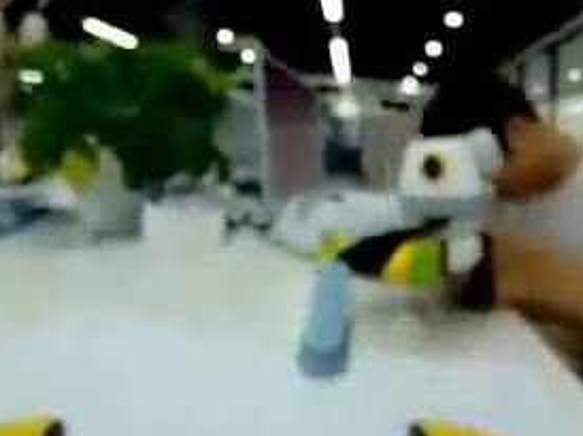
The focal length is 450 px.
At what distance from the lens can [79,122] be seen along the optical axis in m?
0.50

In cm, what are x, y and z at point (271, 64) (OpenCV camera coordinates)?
(-2.9, -23.5, 66.8)

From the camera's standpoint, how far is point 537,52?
5.13 metres

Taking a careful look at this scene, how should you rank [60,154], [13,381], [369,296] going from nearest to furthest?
[13,381]
[369,296]
[60,154]

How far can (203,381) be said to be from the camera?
0.22 m

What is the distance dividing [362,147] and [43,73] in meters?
6.38

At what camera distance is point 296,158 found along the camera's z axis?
771 millimetres

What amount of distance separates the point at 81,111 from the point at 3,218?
161mm

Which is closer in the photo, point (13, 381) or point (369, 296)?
point (13, 381)

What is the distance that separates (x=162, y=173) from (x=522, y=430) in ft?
1.54

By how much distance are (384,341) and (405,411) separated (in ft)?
0.30

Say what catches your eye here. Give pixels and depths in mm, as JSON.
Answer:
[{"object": "pot", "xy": [113, 205], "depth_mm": 553}, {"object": "white cup", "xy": [186, 224], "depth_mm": 515}, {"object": "blue punch", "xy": [326, 320], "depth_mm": 236}]

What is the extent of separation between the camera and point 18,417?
6.19 inches

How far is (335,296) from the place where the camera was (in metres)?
0.25

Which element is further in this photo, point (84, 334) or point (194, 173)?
point (194, 173)

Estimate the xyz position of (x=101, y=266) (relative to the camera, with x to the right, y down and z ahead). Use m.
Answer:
(-0.181, 0.047, 0.405)

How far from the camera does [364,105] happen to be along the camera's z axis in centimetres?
654.3

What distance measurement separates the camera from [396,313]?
0.35 metres
